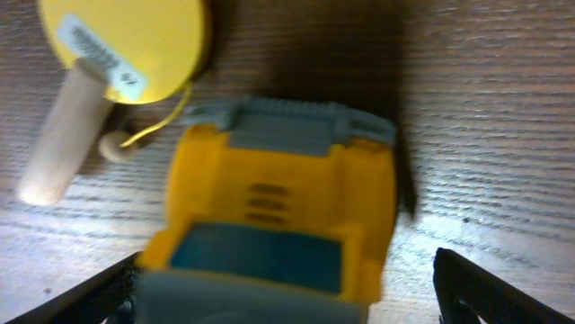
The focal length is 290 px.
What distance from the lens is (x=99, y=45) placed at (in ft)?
0.29

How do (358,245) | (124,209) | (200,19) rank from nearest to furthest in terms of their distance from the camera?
1. (358,245)
2. (200,19)
3. (124,209)

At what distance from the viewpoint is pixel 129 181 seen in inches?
4.79

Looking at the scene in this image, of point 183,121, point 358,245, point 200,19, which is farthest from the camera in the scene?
point 183,121

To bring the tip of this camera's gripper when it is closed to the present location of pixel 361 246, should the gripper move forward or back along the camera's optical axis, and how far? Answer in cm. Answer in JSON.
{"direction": "back", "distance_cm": 3.2}

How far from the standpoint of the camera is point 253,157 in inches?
2.65

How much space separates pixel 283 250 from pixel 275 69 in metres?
0.06

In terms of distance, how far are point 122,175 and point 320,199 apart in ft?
0.31

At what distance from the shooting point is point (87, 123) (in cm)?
10.0

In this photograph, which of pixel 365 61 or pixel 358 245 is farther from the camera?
pixel 365 61

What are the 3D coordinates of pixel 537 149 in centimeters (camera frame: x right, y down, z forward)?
(8.2, -0.4, 9.3)

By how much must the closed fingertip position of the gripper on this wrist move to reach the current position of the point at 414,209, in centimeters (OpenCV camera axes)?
(4.8, -1.7, 1.2)

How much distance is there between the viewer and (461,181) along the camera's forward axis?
0.10 m

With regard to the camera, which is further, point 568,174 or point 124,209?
point 124,209

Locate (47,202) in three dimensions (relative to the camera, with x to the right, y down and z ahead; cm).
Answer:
(-9.1, 1.6, 11.0)

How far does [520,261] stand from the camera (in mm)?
109

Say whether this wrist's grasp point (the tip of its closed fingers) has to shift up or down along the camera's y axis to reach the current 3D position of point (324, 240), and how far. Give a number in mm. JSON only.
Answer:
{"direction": "up", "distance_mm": 18}

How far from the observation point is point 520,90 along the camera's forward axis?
87 mm

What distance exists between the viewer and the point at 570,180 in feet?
0.31

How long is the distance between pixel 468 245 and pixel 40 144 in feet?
0.53

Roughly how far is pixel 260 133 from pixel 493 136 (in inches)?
3.03

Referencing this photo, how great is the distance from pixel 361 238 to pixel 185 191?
0.04 meters

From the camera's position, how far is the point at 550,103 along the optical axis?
3.44 inches

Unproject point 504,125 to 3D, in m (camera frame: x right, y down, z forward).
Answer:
(0.070, -0.011, 0.091)

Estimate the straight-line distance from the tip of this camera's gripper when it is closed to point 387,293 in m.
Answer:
0.06

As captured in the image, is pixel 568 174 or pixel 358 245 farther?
pixel 568 174

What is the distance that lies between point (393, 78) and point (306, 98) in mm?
28
